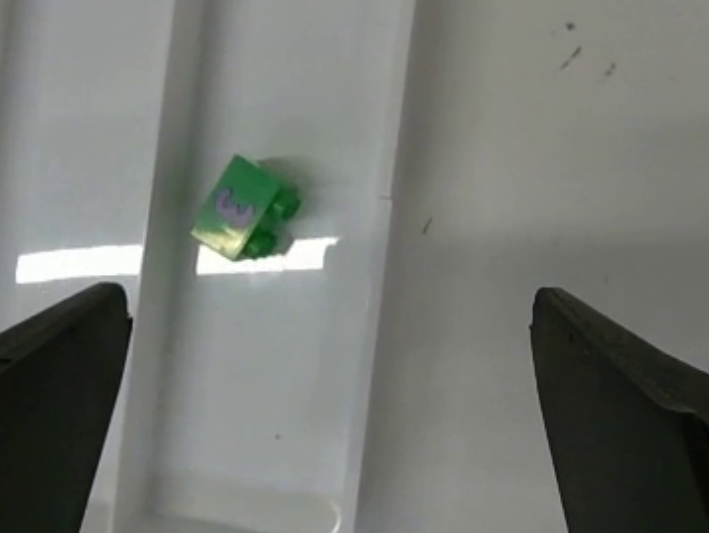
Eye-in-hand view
Measured only along the gripper's pointing direction, how far away from the fingertips is the white tray at (10, 2)? Tell me briefly. Answer: Approx. 17.4 centimeters.
Would the gripper have to move left or right to meet the white tray at (10, 2)? Tell me briefly. Answer: Hmm, left.
